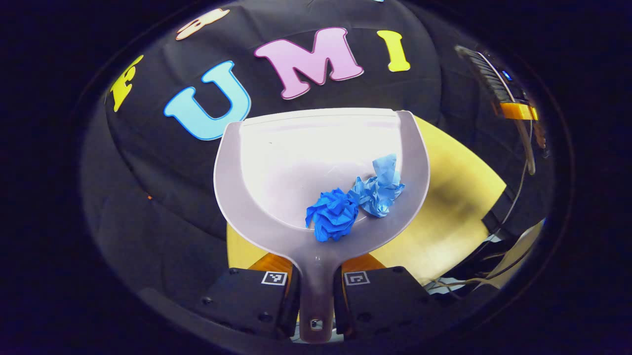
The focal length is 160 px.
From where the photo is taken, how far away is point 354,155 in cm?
15.1

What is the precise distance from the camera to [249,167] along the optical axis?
155 mm

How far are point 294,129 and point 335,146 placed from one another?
0.05 metres

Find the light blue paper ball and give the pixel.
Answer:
(378,187)

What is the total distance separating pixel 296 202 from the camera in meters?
0.15

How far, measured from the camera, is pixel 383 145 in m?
0.15

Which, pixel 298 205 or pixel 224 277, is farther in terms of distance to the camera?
pixel 298 205

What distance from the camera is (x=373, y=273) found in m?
0.07

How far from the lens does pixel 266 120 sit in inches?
5.99

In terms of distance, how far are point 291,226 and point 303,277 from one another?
62mm

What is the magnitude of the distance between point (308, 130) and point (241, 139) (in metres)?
0.07

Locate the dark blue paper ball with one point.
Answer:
[333, 221]

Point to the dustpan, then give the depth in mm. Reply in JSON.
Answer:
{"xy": [296, 163], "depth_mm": 153}

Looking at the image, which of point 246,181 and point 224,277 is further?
point 246,181

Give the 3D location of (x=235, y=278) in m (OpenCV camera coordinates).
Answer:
(-0.045, 0.063, 0.063)

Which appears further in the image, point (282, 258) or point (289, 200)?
point (289, 200)

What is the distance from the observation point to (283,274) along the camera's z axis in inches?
2.94

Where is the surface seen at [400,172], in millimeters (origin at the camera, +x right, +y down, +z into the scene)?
(85, -8, 142)

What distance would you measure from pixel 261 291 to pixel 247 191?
0.373ft

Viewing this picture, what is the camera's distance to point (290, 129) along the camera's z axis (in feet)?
0.50
